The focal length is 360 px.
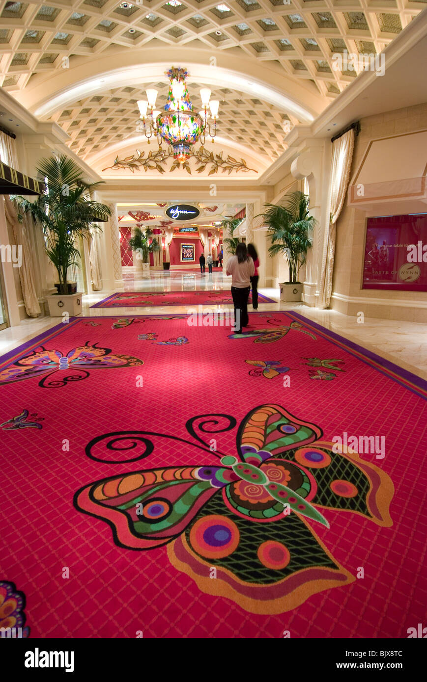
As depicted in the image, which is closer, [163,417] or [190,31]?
[163,417]

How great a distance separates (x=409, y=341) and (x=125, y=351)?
151 inches

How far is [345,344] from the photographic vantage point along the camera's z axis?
4.84 meters

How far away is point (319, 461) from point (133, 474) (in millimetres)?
1088

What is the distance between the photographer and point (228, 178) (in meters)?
12.5

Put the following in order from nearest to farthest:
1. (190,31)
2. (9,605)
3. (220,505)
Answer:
1. (9,605)
2. (220,505)
3. (190,31)

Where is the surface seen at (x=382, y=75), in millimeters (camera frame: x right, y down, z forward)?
(2229, -3502, 4789)

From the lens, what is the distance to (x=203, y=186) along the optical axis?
492 inches

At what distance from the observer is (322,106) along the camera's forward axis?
7.21 metres

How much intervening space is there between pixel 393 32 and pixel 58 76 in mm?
5728

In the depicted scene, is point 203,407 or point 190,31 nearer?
point 203,407

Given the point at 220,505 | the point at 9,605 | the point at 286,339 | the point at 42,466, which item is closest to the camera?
the point at 9,605

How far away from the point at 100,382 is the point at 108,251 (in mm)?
10536

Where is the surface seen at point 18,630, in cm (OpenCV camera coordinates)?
(-66, 98, 123)

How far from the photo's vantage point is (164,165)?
1258 cm

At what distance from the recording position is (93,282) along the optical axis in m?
12.9

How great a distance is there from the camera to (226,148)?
1244cm

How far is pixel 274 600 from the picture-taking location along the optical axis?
4.36 feet

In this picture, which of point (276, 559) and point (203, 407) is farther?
point (203, 407)

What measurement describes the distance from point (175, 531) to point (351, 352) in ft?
11.3

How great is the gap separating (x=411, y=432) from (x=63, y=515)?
2221 mm

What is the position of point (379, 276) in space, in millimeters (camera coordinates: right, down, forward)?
(3074, -1190, 6742)

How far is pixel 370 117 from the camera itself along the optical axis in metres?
6.38
